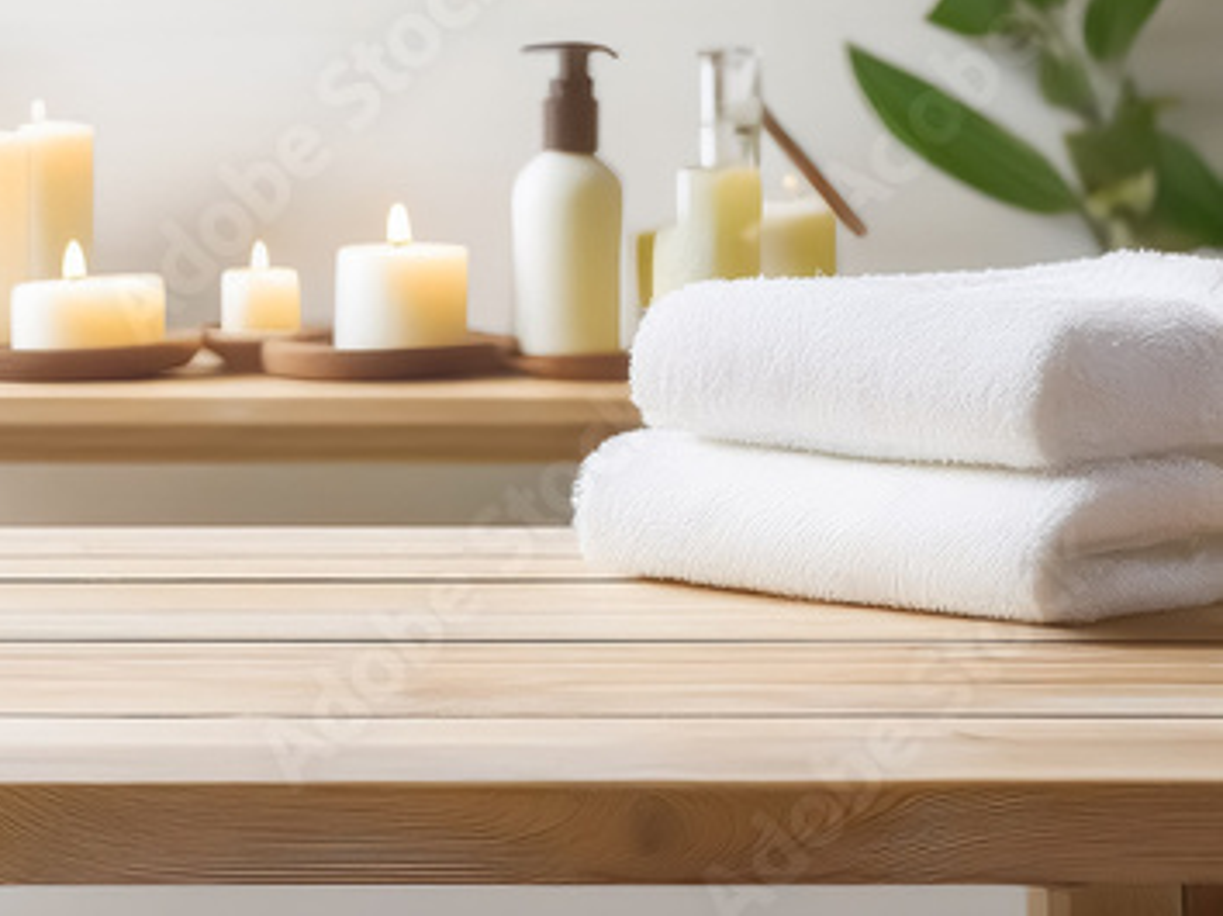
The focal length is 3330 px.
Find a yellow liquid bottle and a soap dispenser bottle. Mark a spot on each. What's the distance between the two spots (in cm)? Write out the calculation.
Yellow liquid bottle: pixel (716, 181), depth ≈ 187.6 cm
Soap dispenser bottle: pixel (568, 222), depth ≈ 191.5 cm
Difference in the image plane ≈ 8.4 cm
Depth difference = 191.5 - 187.6 = 3.9 cm
Distance = √(difference in the image plane² + depth difference²) = √(8.4² + 3.9²) = 9.3 cm
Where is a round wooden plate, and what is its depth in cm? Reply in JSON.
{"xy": [60, 361], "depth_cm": 189.4}
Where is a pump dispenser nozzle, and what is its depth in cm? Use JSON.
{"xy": [571, 98], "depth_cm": 191.6}
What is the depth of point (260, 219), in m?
2.160
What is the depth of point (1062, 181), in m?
2.137
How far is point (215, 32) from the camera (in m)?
2.159
